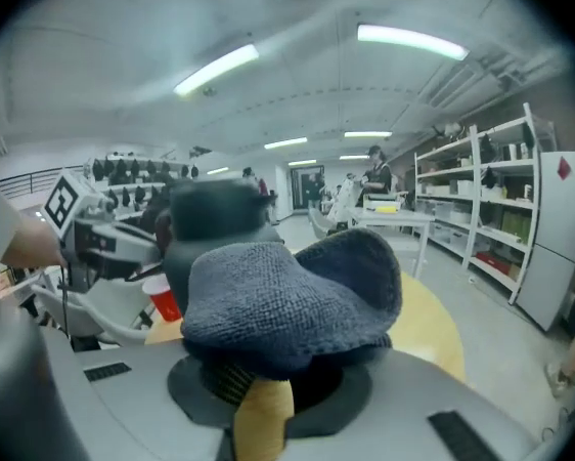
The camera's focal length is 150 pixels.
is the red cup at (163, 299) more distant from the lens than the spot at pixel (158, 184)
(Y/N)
N

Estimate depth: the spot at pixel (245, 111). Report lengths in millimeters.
2918 millimeters

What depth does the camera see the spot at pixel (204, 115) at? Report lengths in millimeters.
2720 millimeters

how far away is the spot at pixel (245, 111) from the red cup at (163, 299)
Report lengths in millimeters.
3908 millimeters

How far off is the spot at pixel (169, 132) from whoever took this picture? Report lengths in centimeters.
270.1 centimeters

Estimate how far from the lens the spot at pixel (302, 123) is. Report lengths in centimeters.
382.2 centimeters

